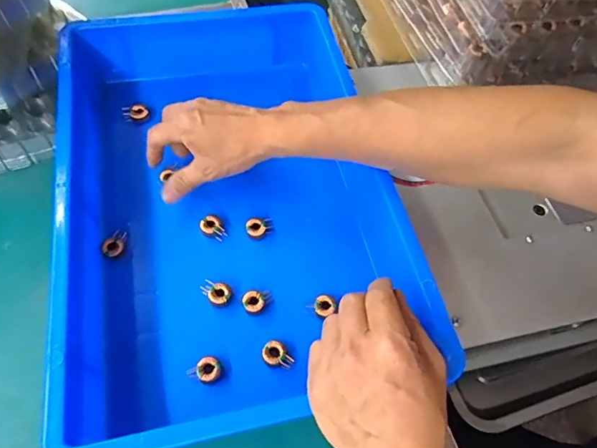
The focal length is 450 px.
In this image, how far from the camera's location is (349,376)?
280 millimetres

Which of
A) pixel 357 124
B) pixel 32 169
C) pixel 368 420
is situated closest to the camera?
pixel 368 420

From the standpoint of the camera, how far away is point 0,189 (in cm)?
46.9

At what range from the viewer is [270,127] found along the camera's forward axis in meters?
0.397

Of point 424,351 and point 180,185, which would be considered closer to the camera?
point 424,351

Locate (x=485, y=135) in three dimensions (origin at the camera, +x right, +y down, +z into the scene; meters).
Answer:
(0.136, -0.064, 0.329)

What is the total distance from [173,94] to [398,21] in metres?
0.309

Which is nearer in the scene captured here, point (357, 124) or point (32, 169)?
point (357, 124)

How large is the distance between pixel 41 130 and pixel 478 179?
441mm

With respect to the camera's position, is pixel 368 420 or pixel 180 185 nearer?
pixel 368 420

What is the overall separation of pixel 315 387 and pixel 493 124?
0.726 feet

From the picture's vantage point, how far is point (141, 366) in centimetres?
38.1

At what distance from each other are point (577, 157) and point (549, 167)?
0.018 metres

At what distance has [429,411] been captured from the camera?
0.276 m

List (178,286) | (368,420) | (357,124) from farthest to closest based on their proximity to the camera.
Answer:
(178,286)
(357,124)
(368,420)

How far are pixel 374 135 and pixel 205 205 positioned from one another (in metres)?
0.194

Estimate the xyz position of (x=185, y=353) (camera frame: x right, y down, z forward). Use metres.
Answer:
(-0.098, 0.113, 0.392)

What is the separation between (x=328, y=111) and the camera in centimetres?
38.7

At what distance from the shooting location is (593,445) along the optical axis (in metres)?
0.479

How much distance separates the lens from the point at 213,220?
1.482 ft

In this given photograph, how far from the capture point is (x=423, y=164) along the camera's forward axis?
1.209 feet

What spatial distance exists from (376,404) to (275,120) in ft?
0.804

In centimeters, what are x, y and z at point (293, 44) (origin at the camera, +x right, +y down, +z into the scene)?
(-0.6, -22.0, 55.4)
